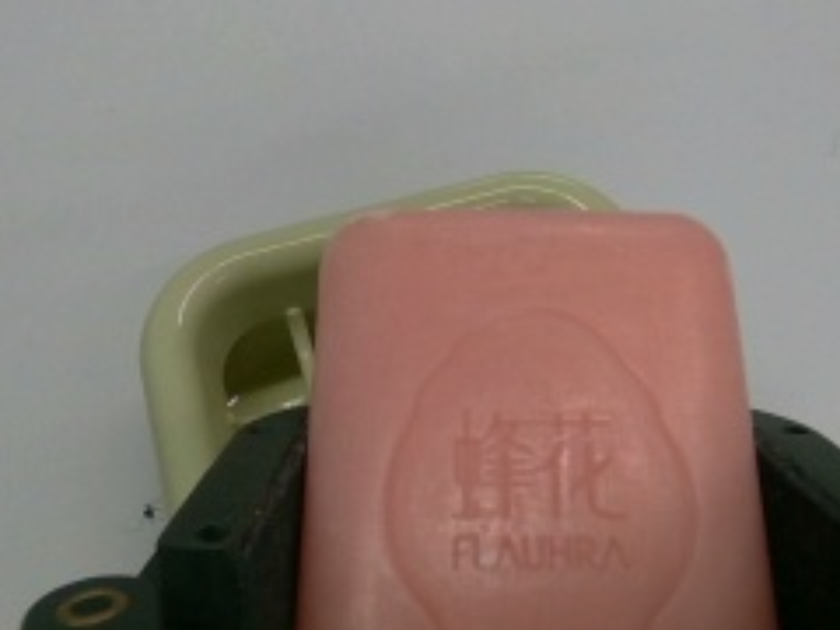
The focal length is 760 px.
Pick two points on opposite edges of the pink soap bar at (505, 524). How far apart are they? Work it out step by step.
True size ≈ 4.5 cm
Edges: (306, 524), (761, 524)
Size in pixels = 761 - 306 = 455 px
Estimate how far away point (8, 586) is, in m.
0.133
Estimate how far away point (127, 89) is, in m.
0.177
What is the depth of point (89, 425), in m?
0.145
